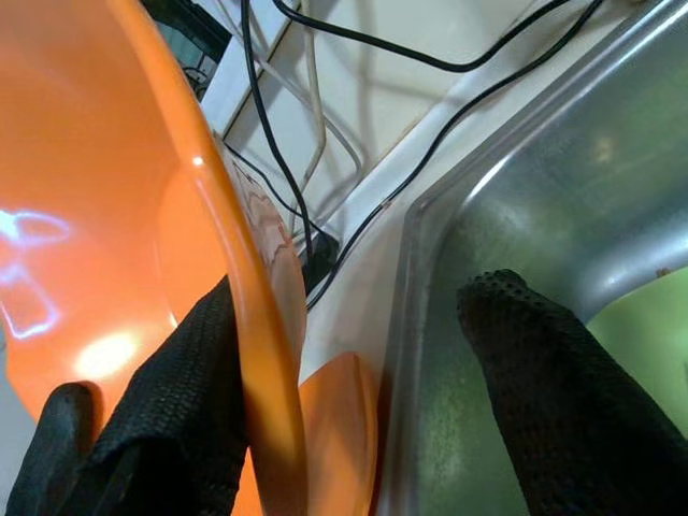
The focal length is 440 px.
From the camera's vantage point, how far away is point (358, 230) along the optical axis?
49.4 centimetres

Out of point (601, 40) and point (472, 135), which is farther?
point (472, 135)

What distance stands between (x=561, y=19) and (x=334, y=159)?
0.818 feet

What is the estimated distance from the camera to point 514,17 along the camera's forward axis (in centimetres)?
35.7

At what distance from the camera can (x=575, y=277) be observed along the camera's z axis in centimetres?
36.5

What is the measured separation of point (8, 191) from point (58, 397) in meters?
0.09

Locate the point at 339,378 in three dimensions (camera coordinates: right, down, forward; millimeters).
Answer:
(-3, 96, 322)

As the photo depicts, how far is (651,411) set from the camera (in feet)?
0.20

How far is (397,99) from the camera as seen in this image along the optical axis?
0.43m

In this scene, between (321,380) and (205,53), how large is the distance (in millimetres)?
366

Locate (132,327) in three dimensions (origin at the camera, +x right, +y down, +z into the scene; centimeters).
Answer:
(-8.9, 3.2, 18.1)

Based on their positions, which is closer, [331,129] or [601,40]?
[601,40]

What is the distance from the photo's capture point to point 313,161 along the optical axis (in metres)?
0.49

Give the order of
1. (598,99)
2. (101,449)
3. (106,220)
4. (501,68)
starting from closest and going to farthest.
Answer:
(101,449) < (106,220) < (598,99) < (501,68)

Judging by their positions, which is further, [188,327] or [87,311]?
[87,311]

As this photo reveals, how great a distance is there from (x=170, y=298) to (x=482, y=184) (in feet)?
0.85

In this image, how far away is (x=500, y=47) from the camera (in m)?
0.37

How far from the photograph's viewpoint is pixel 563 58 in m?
0.33

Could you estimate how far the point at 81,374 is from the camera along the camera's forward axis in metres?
0.18

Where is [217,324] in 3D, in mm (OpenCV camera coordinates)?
(-20, 12, 69)

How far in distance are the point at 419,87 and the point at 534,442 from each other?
39.9 cm

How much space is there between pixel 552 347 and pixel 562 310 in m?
0.01

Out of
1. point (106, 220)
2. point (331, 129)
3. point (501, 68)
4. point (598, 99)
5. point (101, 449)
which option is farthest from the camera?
point (331, 129)
